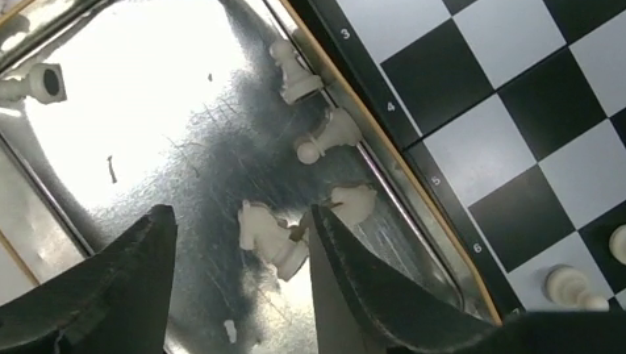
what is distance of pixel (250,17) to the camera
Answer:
~21.4 cm
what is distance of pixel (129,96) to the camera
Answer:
~21.4 cm
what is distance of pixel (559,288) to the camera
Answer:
~22.6 cm
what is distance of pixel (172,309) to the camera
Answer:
~23.0 cm
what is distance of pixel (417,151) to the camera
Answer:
~21.7 cm
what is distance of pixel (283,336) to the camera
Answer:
~23.7 cm
